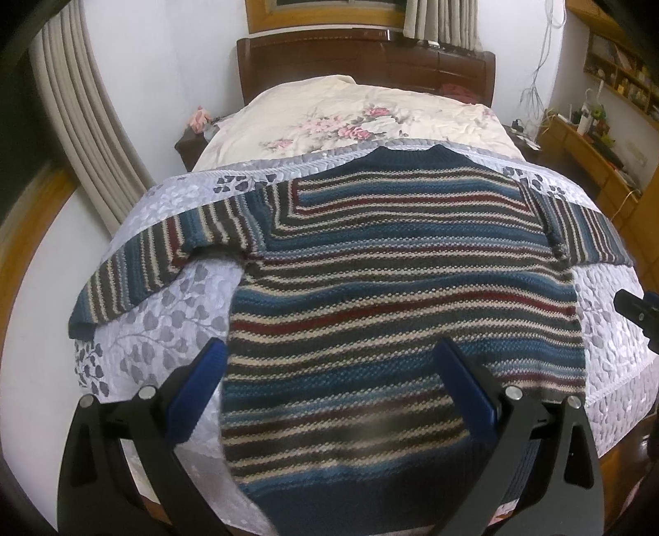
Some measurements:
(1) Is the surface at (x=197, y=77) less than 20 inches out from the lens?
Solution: No.
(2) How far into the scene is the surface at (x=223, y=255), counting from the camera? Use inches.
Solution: 13.0
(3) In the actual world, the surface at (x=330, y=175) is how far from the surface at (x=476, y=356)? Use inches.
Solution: 14.0
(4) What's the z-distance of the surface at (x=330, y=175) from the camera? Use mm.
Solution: 416
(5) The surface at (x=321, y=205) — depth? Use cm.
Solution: 38.8
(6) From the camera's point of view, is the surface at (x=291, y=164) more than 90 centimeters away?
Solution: No.
